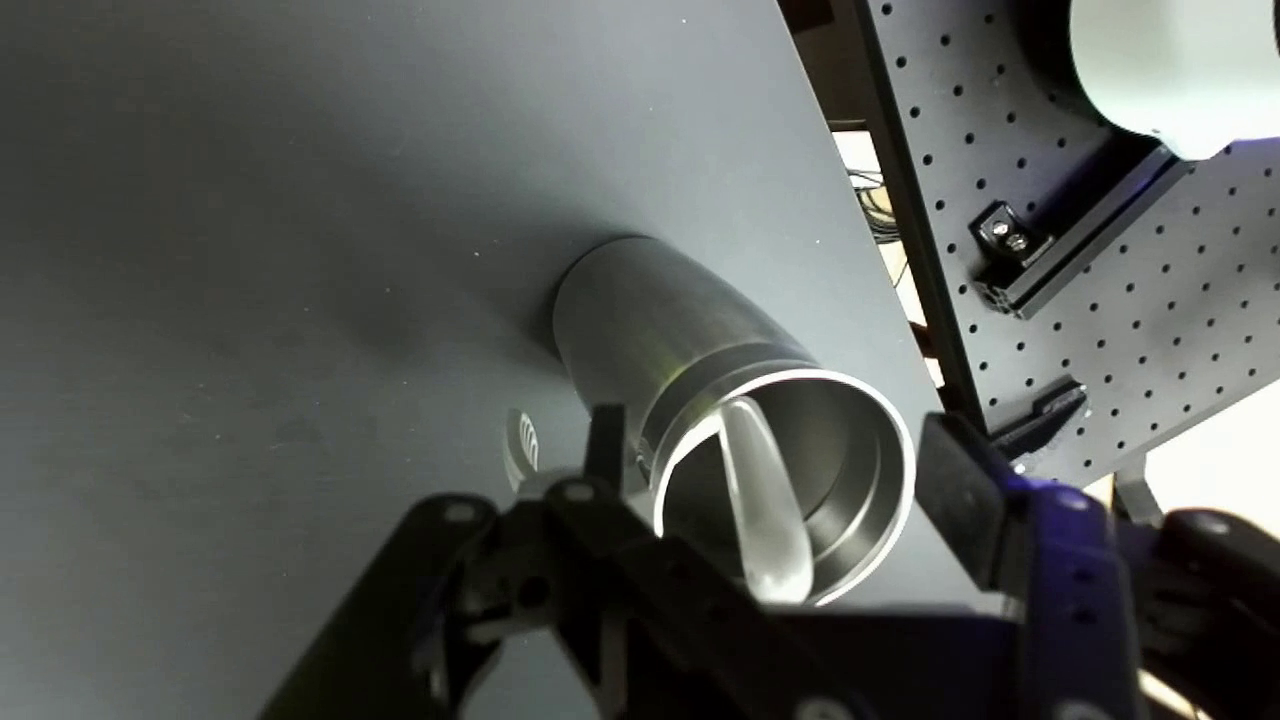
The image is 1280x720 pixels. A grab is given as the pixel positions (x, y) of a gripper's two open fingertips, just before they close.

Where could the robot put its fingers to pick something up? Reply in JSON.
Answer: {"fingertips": [[1002, 453], [1093, 389]]}

